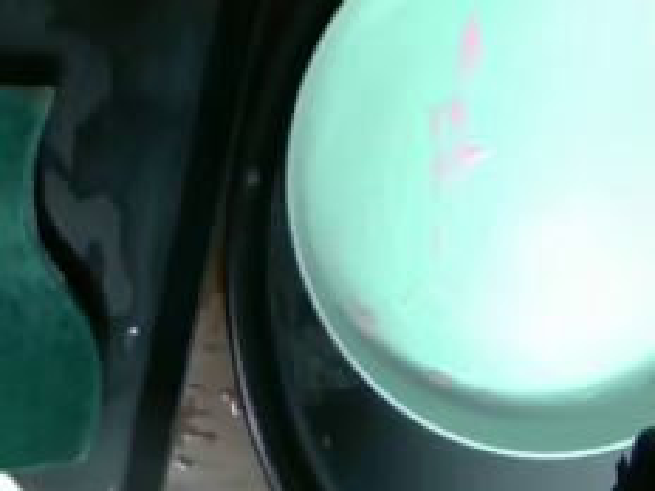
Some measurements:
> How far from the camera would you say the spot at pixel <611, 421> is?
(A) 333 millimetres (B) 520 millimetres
(A)
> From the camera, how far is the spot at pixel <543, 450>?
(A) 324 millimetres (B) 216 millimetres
(A)
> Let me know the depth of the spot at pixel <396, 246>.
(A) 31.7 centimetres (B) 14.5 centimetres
(A)
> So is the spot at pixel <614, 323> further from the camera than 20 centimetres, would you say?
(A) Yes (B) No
(A)
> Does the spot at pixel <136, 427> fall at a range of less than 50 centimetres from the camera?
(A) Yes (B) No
(A)
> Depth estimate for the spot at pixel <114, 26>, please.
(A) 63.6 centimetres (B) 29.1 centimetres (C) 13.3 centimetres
(B)
